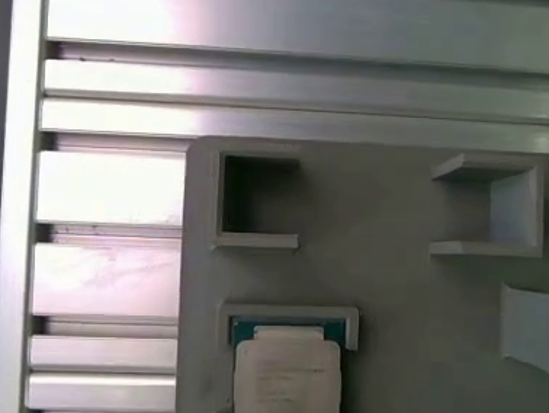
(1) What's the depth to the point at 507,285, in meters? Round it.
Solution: About 0.25 meters.
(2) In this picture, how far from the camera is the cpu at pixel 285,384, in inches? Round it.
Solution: About 9 inches.
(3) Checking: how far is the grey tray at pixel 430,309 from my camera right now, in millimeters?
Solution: About 249 millimeters.
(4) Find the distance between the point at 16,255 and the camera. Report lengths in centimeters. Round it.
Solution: About 25 centimeters.
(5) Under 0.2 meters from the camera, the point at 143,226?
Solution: Nope.
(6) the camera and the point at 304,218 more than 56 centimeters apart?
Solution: Nope.
